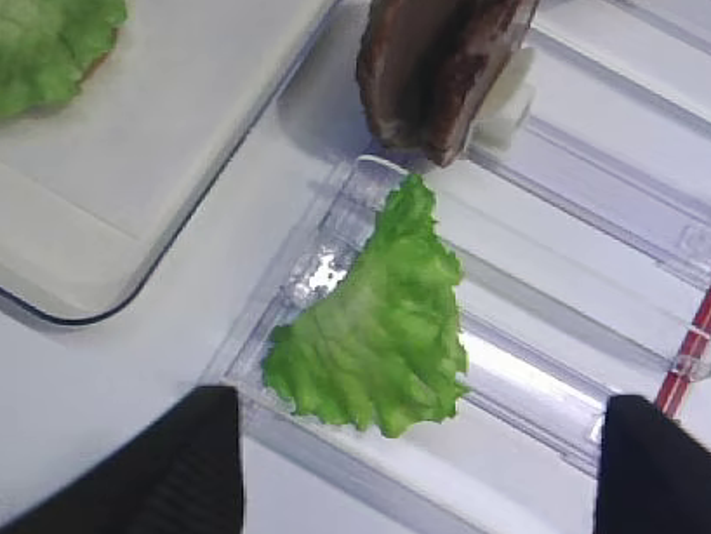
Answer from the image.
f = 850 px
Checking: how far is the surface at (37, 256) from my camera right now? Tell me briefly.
0.393 meters, roughly.

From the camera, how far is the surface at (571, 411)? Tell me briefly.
Around 0.370 meters.

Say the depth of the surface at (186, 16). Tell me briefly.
0.418 meters.

